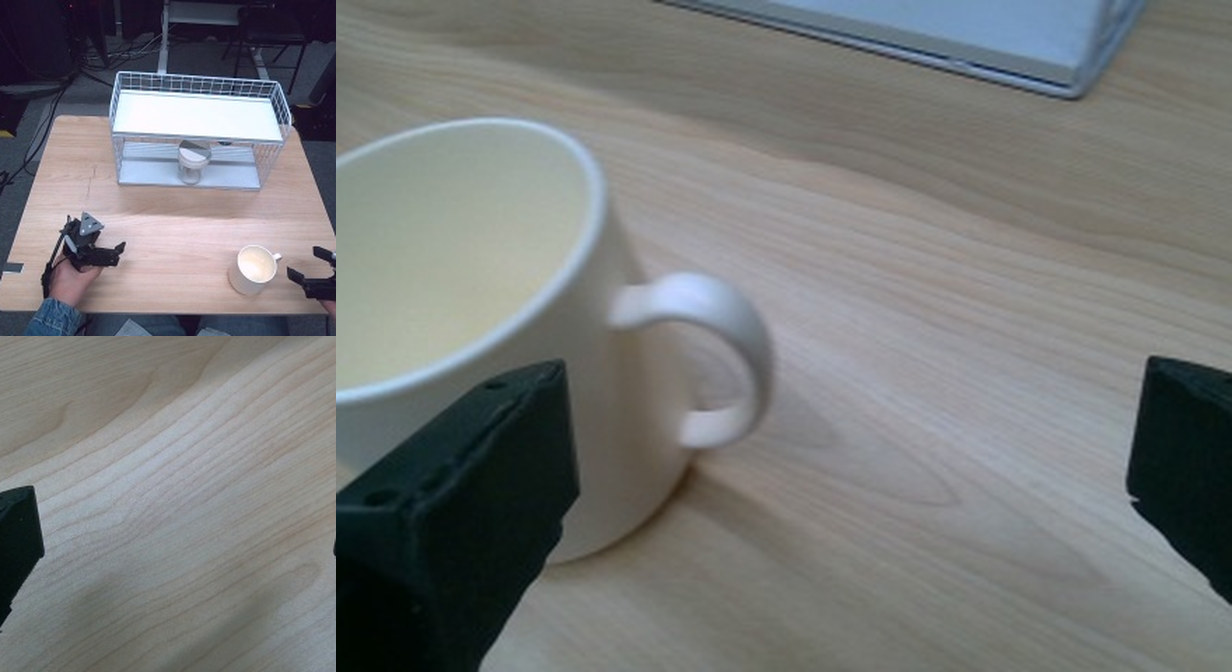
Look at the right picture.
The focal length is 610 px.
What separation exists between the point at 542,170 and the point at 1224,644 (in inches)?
7.97

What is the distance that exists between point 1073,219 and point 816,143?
115 mm

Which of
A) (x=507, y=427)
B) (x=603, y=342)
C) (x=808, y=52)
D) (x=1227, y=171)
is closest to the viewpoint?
(x=507, y=427)

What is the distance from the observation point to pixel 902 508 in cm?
17.5

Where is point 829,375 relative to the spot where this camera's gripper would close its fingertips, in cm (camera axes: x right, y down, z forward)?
(0.4, 0.7, 9.2)

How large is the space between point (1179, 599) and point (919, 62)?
0.852ft

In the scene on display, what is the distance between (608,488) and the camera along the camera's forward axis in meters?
0.15

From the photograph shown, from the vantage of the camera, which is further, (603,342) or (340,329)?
(340,329)

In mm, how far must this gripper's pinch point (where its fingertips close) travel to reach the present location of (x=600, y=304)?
49

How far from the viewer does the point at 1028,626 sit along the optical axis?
0.504 ft

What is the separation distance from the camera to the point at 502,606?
0.230ft

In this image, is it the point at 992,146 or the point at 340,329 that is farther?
the point at 992,146

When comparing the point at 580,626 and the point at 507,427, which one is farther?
the point at 580,626

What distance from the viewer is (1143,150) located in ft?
0.83

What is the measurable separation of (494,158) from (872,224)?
0.466 ft

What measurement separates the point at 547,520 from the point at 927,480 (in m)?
0.12

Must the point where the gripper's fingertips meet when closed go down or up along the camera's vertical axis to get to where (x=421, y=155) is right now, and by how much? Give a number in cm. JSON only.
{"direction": "up", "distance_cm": 5.0}

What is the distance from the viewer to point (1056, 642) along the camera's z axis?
0.494 ft

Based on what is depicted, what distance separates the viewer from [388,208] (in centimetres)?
15.1

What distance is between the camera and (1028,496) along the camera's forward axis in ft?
0.57

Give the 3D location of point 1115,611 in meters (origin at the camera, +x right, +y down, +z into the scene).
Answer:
(0.085, 0.071, 0.153)

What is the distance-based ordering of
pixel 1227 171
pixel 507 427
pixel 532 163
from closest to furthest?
pixel 507 427 → pixel 532 163 → pixel 1227 171

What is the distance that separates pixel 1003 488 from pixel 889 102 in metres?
0.20

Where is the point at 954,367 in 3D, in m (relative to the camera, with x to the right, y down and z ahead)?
(0.056, 0.011, 0.201)

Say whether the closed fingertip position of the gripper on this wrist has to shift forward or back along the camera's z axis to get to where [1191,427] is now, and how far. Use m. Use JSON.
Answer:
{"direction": "back", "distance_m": 0.034}

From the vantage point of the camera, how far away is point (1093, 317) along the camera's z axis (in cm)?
20.7

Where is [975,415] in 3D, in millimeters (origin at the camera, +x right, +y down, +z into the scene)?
(60, 25, 190)
